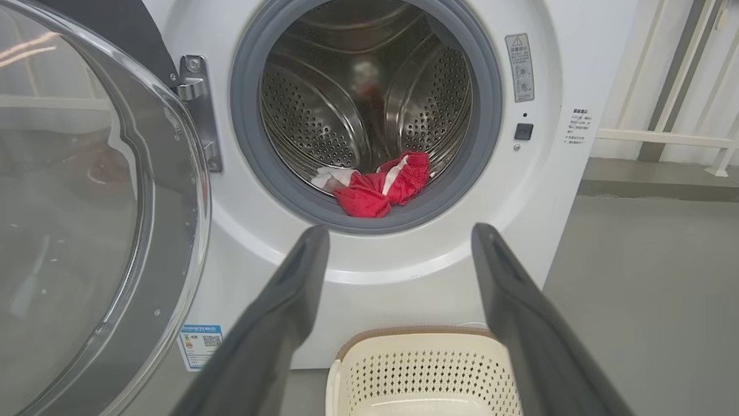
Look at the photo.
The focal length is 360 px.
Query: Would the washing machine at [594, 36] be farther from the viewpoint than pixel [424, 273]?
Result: no
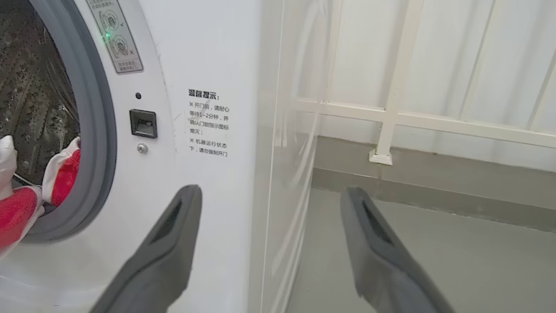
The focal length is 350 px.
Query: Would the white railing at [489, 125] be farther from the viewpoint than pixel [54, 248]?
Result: yes
